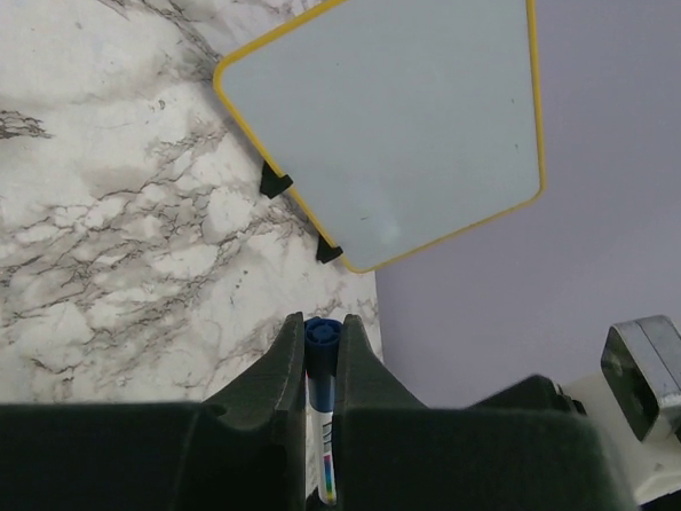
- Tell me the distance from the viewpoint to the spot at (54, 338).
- approx. 0.265 meters
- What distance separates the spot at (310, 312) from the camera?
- approx. 0.559 meters
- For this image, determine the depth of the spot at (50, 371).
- approx. 0.261 meters
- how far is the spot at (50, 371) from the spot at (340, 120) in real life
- approx. 0.318 meters
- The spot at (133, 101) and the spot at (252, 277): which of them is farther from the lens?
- the spot at (252, 277)
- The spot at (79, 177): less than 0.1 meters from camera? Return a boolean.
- false
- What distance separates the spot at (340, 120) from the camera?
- approx. 0.442 meters
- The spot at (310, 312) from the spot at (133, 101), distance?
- approx. 0.313 meters
